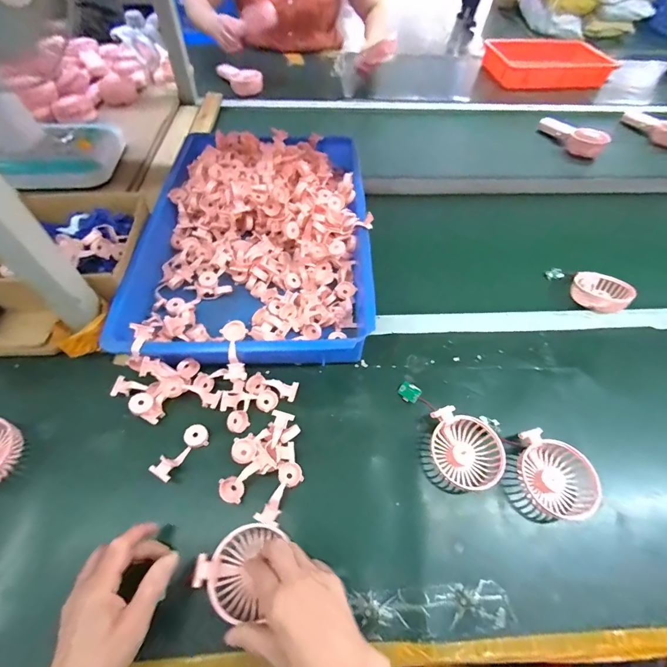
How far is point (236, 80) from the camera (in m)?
1.000
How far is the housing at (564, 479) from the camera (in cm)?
44.3
